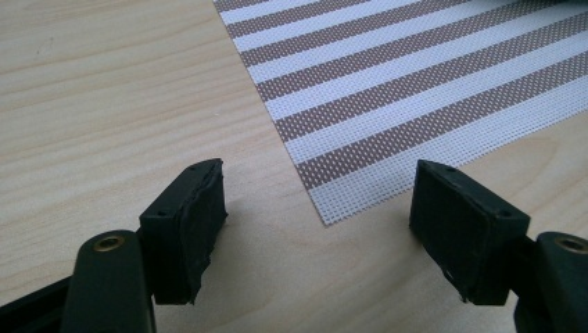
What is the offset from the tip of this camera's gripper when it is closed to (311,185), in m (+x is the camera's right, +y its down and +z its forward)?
(-0.003, -0.001, -0.002)

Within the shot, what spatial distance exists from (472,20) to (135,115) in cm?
17.5

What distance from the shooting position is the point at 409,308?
0.300ft

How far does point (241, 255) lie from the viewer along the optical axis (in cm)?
9.9

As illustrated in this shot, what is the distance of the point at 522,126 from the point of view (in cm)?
12.5

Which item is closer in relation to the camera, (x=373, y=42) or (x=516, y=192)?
(x=516, y=192)

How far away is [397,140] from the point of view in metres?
0.121

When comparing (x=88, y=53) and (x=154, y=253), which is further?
(x=88, y=53)

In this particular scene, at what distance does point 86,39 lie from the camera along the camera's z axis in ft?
0.498

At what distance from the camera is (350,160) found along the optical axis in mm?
117

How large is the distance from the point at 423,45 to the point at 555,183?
0.275 feet

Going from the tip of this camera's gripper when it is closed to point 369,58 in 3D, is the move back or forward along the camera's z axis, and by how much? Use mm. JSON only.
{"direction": "forward", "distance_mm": 31}

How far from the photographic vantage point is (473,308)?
9.1cm

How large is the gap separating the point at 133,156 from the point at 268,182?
0.055 meters

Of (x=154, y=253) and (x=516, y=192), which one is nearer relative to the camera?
(x=154, y=253)

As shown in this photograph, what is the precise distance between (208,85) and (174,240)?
3.59 inches

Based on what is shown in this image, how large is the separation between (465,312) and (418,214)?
0.033 metres

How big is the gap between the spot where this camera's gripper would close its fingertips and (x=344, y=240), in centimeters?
2.2

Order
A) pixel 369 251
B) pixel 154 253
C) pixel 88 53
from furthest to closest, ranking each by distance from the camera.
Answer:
pixel 88 53
pixel 369 251
pixel 154 253

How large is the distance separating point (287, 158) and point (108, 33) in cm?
11.9

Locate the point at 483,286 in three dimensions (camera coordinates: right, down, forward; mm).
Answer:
(42, 26, 66)

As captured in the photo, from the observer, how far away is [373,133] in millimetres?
123

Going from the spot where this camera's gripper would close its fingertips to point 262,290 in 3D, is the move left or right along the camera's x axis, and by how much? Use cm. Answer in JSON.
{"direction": "left", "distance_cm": 1.9}

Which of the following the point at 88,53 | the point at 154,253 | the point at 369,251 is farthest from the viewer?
the point at 88,53

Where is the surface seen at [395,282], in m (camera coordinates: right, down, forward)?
(0.032, 0.037, 0.095)

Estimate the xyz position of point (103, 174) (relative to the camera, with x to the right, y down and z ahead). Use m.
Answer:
(-0.073, 0.003, 0.114)

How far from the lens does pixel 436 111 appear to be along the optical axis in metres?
0.129
